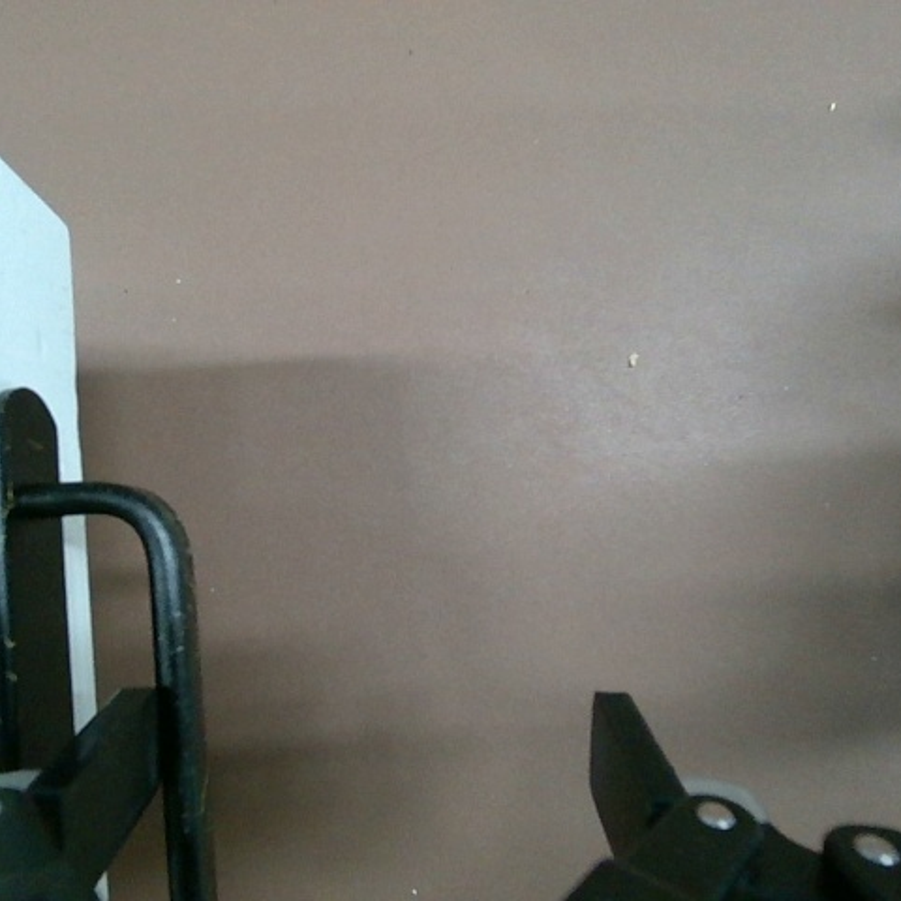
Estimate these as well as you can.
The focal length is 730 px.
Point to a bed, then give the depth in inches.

I can't tell, because I don't see any bed.

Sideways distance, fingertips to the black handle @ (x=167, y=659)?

It's 1.6 inches to the left.

